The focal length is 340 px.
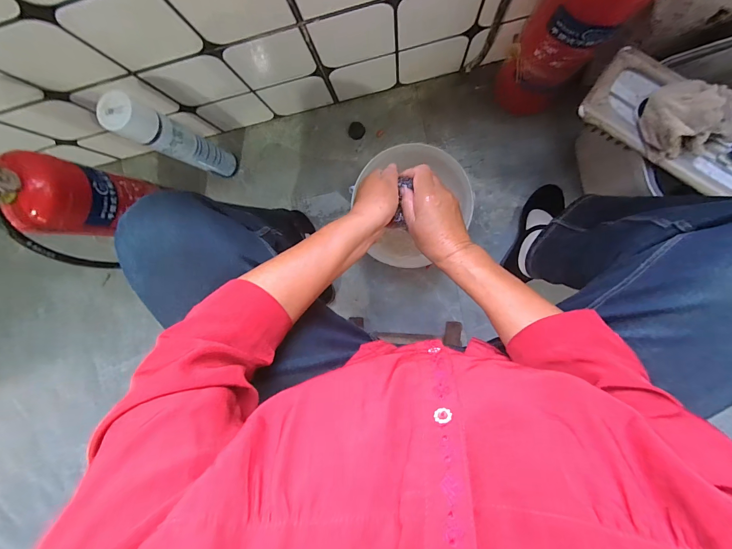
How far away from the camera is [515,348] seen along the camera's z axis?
15.05 inches

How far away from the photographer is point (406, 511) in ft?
0.598

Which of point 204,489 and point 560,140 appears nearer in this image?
point 204,489

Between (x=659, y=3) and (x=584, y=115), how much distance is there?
185mm

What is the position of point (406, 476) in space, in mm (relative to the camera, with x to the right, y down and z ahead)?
(23, 118, 198)

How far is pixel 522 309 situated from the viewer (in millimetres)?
379

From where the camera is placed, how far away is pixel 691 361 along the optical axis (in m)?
0.325

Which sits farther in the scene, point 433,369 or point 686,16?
point 686,16

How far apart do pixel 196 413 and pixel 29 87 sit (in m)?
0.672

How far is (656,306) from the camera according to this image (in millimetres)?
346

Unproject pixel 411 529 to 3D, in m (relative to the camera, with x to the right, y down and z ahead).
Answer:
(0.024, 0.131, 0.174)

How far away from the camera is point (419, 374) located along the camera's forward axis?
0.874ft

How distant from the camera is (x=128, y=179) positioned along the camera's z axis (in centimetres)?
67.8

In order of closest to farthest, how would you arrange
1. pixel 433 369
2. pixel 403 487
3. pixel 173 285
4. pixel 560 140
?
pixel 403 487 → pixel 433 369 → pixel 173 285 → pixel 560 140

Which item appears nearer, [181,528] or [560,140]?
[181,528]

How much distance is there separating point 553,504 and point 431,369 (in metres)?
0.113

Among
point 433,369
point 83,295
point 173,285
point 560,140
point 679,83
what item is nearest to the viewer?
point 433,369

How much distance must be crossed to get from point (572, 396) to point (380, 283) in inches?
24.44

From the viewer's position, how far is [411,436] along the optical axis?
0.716ft

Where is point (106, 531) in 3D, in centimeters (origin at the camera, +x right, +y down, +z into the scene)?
(-13.2, 13.0, 17.1)

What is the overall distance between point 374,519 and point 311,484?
4.2 cm

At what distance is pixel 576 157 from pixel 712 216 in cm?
47.0

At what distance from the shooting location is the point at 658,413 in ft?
0.874
